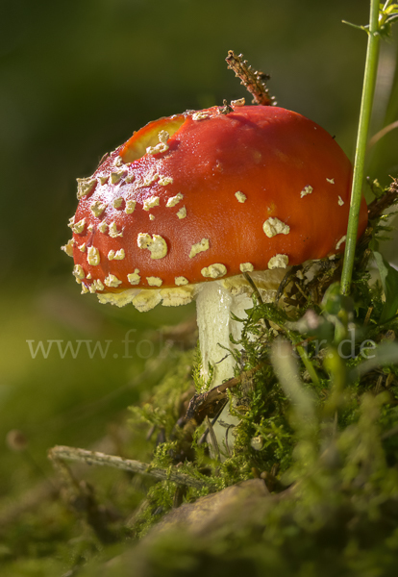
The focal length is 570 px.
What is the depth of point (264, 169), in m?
0.136
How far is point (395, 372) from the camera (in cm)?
13.5
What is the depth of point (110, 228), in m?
0.143
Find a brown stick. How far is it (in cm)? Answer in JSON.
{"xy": [123, 464], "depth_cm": 15.3}
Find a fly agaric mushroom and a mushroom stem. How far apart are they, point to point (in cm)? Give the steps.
Fly agaric mushroom: pixel (211, 213), depth ≈ 13.5 cm
Mushroom stem: pixel (219, 339), depth ≈ 16.5 cm
Difference in the image plane ≈ 3.3 cm
Depth difference = 16.5 − 13.5 = 3.0 cm
Total distance = √(difference in the image plane² + depth difference²) = √(3.3² + 3.0²) = 4.5 cm
